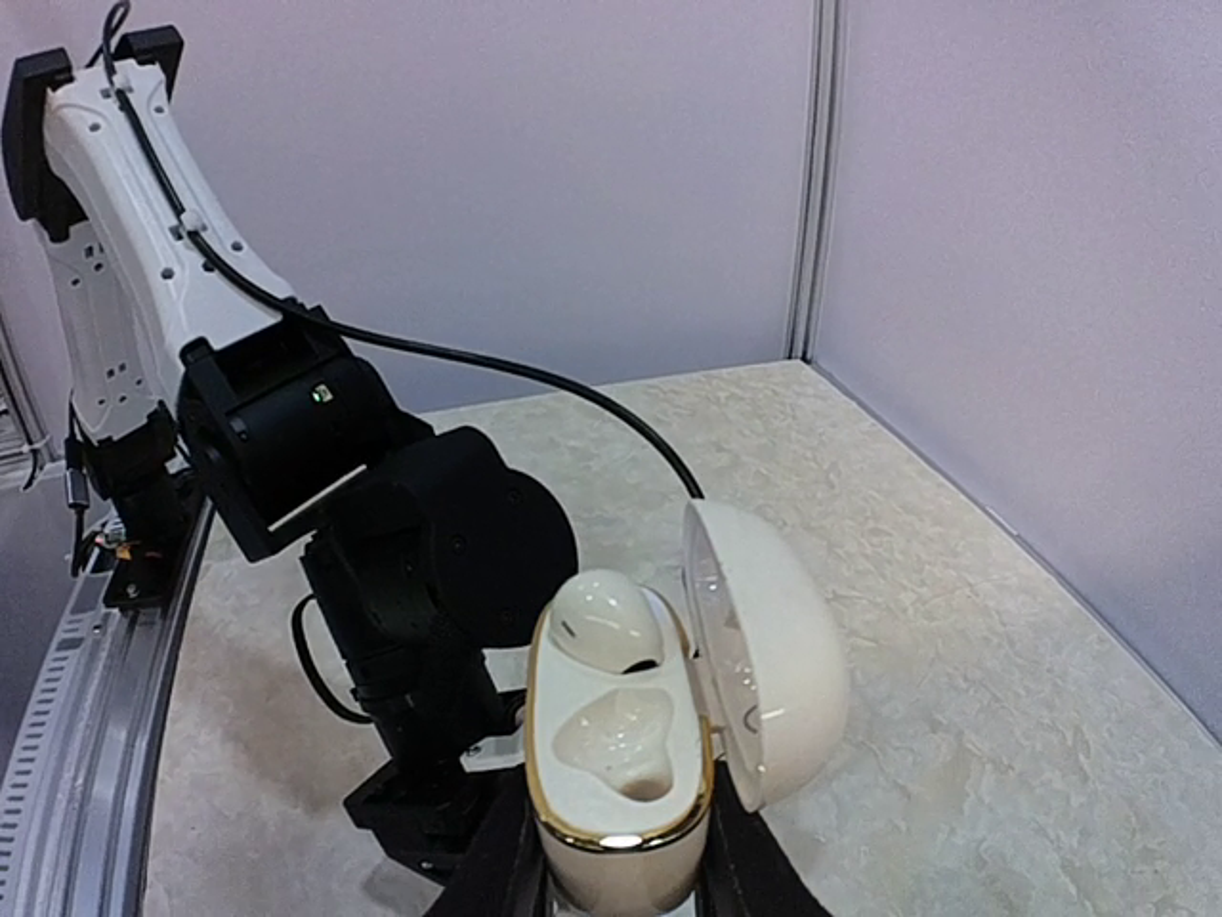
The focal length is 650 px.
Query: Before I do anything, I need to know how wide the seated earbud located at 604,625 is. (in cm) Answer in JSON.
Result: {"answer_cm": 1.4}
